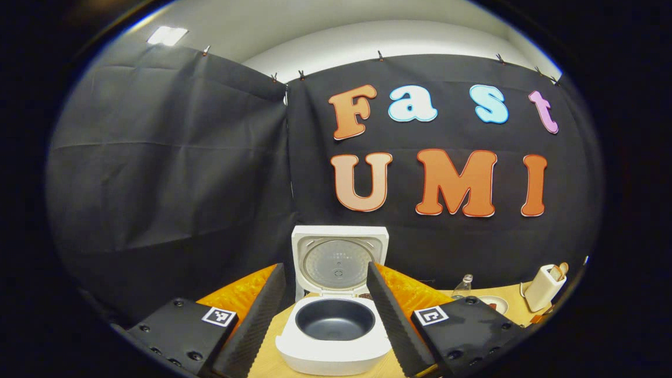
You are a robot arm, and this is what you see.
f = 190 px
Euclidean distance the surface at (380, 62) to the surface at (229, 95): 83 cm
greater camera distance (the surface at (229, 95), the surface at (206, 163)): the surface at (229, 95)
estimated 3D distance, the surface at (430, 295) to the surface at (282, 247): 106 cm
